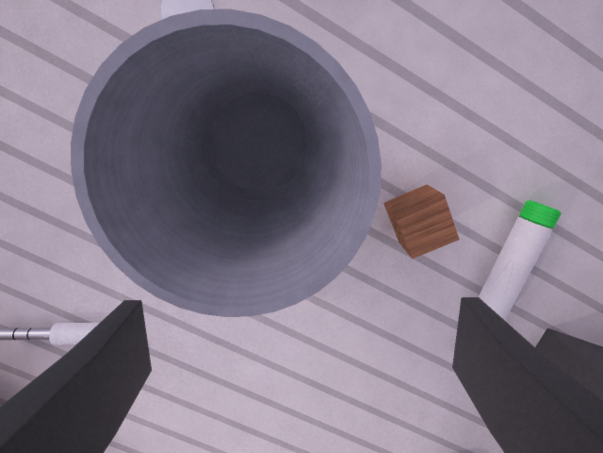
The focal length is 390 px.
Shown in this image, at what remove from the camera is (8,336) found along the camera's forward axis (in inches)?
8.14

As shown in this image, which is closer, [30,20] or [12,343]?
[30,20]

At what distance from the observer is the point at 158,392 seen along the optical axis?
23.1 centimetres

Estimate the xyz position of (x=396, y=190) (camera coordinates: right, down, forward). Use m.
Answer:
(0.048, -0.019, 0.197)

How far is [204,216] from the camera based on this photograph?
0.146 m

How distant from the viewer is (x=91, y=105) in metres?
0.088

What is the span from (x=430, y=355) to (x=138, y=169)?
191 millimetres

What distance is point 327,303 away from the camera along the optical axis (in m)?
0.216

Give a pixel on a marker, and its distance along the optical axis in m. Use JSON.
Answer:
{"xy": [518, 256], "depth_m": 0.194}

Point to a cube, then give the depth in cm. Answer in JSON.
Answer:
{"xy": [421, 221], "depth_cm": 17.8}

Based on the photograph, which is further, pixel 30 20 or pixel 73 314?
pixel 73 314

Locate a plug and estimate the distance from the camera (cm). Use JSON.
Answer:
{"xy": [52, 333], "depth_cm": 20.5}

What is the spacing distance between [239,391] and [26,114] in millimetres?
184

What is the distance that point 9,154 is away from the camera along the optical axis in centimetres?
18.7

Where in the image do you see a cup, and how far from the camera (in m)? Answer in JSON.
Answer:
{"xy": [225, 162], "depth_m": 0.187}

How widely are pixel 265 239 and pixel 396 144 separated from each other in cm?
9.0

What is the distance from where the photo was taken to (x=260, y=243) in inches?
5.44

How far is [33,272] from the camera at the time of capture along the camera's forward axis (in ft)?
0.674

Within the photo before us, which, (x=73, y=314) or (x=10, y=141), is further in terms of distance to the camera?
(x=73, y=314)

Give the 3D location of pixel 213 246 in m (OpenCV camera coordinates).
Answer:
(-0.030, 0.007, 0.132)

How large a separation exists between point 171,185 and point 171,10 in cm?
8.6
